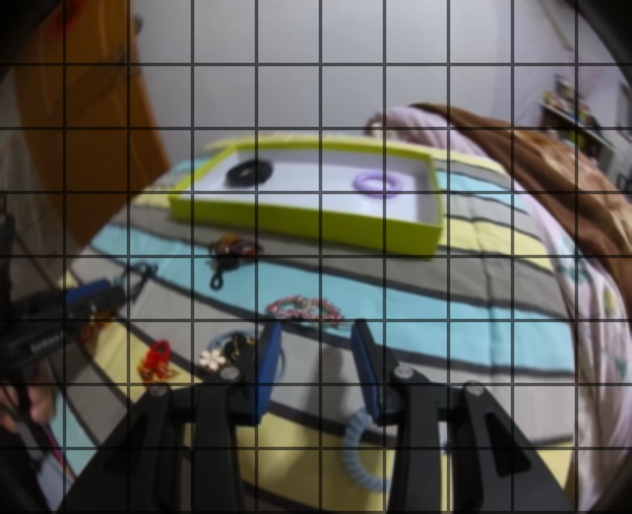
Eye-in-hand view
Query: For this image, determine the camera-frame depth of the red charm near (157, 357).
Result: Around 12.7 centimetres
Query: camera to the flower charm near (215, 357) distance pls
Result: Around 12.9 centimetres
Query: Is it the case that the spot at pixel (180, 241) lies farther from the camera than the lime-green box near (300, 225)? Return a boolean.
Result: True
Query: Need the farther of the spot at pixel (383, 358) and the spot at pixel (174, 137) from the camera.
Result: The spot at pixel (174, 137)
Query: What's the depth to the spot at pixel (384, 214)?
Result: Around 21.8 centimetres
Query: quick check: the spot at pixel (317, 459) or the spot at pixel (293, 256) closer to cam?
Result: The spot at pixel (317, 459)
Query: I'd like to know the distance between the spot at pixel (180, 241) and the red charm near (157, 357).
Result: Around 13.5 centimetres
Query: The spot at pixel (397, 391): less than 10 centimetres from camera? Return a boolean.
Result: True
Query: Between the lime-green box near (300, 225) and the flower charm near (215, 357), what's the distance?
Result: Around 12.0 centimetres
